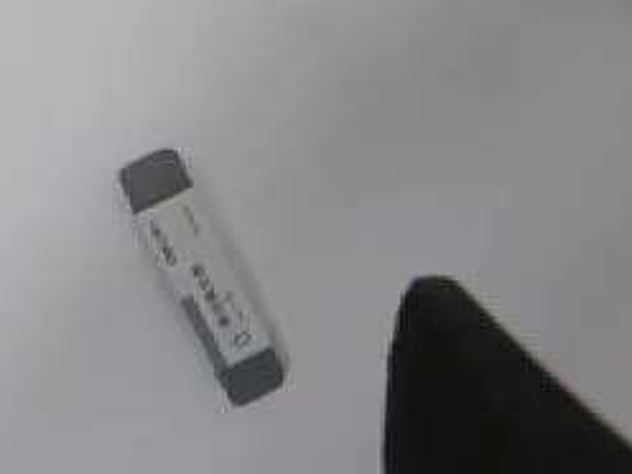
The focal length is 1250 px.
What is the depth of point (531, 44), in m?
0.31
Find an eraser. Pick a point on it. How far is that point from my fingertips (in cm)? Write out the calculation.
Where the fingertips would meet: pixel (187, 383), depth ~ 12.1 cm
Eraser: pixel (220, 301), depth ~ 30.1 cm
Ahead = object depth - fingertip depth = 30.1 - 12.1 = 18.0 cm
Right of the fingertips ~ 0.6 cm
Down from the fingertips ~ 1.8 cm
Total distance = sqrt(ahead**2 + right**2 + down**2) = sqrt(18.0**2 + 0.6**2 + 1.8**2) = 18.1 cm
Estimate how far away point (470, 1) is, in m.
0.30
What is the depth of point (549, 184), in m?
0.31
